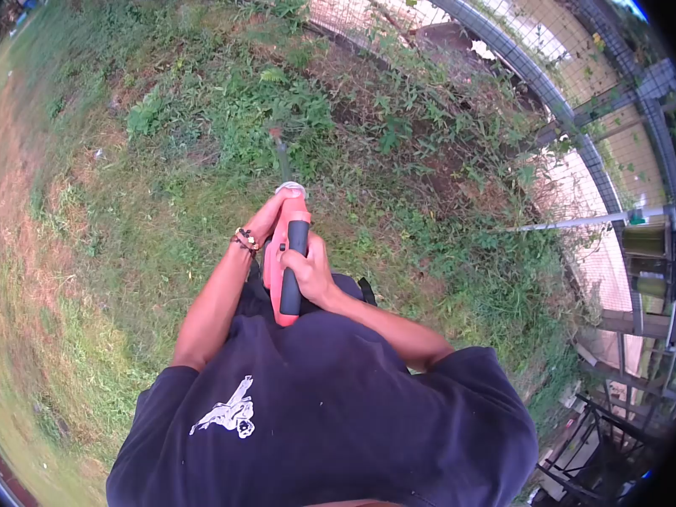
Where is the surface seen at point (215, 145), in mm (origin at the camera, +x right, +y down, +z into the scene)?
(-648, -577, 1192)

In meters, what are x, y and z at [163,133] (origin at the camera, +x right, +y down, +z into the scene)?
(-0.977, -0.679, 1.111)

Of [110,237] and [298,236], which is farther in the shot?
[110,237]

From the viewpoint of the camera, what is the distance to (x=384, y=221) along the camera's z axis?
4.505 feet

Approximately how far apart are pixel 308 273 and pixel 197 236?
1.10m

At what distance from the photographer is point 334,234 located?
1329 millimetres

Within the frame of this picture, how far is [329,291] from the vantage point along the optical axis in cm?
36.8

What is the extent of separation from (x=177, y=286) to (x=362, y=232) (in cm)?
103.8

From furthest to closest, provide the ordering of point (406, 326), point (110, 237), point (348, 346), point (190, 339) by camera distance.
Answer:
1. point (110, 237)
2. point (406, 326)
3. point (190, 339)
4. point (348, 346)

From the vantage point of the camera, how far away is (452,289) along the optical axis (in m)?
1.39

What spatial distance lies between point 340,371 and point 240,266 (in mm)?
250

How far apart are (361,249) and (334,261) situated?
0.15m

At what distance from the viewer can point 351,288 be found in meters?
0.59

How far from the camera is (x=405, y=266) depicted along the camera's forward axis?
4.494 feet

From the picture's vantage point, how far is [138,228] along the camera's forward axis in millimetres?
1149

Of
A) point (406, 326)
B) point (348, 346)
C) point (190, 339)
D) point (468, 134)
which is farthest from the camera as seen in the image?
point (468, 134)

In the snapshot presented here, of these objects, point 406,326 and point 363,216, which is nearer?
point 406,326

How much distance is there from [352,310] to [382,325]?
52 millimetres

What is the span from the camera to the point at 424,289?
1.42 meters

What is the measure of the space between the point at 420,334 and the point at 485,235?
0.99 metres

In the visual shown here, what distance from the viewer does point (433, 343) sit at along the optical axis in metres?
0.37

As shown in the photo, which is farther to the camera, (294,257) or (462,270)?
(462,270)

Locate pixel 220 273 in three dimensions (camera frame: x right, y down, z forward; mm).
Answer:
(-183, 33, 378)
